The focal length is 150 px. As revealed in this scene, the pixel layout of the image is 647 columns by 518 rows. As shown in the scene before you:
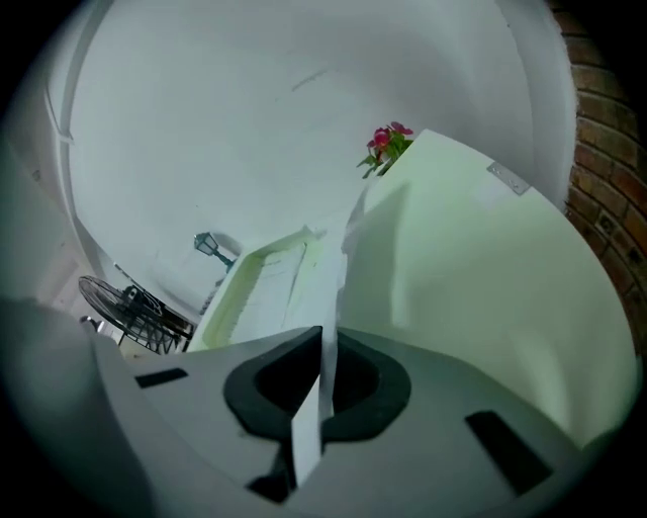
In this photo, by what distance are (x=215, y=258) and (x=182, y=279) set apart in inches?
17.53

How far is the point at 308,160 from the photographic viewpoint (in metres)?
0.322

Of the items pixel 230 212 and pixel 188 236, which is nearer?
pixel 230 212

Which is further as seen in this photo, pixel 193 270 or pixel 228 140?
pixel 193 270

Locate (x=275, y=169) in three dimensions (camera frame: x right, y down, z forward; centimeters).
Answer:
(-11.9, -21.0, 33.9)

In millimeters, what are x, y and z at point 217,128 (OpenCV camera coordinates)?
(-258, -306, 263)

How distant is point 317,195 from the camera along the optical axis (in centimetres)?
38.1

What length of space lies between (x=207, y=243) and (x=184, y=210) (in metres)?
0.161

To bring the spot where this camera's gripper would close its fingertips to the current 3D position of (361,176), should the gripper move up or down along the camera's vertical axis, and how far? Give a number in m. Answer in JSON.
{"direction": "up", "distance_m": 0.241}

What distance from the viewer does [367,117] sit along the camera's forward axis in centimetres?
25.1

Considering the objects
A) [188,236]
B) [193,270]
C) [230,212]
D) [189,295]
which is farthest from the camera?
[189,295]

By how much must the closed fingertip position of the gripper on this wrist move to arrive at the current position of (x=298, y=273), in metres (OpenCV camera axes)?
(-0.045, -0.014, 0.200)

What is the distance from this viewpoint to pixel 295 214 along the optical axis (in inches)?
16.66

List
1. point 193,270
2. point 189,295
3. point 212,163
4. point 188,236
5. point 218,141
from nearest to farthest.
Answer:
point 218,141
point 212,163
point 188,236
point 193,270
point 189,295

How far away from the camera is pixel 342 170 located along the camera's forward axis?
0.334 metres

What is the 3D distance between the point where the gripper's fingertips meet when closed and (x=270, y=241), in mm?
280

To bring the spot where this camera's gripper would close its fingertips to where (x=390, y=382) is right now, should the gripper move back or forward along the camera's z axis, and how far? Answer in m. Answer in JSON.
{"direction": "back", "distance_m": 0.055}

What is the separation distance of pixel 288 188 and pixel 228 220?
235 millimetres

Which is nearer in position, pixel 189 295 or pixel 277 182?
pixel 277 182

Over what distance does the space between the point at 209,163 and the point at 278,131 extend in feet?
0.702

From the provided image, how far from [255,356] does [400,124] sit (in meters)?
0.368

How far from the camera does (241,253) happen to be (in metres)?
0.539

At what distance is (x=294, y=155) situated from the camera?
1.033 ft

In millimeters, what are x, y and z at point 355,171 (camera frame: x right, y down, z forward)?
(74, -197, 333)

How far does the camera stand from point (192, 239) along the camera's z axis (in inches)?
19.77

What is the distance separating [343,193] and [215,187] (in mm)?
364

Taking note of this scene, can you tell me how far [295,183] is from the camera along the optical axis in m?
0.362
